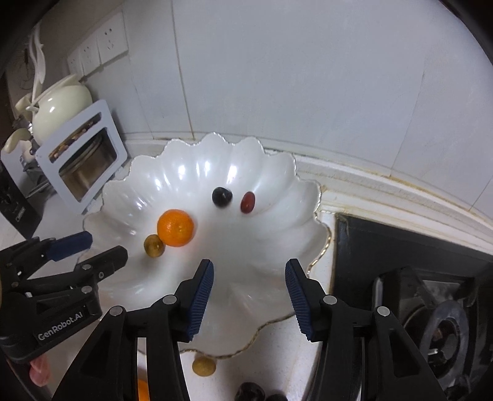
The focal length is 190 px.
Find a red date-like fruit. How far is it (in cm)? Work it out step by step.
Location: (247, 202)
Edges: (245, 213), (250, 191)
Size in the image = sqrt((250 - 245)**2 + (213 - 191)**2) = 23 px
Physical size ~ 3.0 cm
Distance = focal length * physical size / size in the image = 190 * 3.0 / 23 = 24.8 cm
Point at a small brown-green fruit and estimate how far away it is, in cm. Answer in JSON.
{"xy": [153, 245], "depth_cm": 20.0}
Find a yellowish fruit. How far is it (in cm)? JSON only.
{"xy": [203, 365], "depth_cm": 13.0}
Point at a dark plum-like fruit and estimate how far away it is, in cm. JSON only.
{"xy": [222, 196], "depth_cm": 25.9}
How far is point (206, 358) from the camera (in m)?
0.140
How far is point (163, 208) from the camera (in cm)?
25.7
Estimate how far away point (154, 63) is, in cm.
20.5
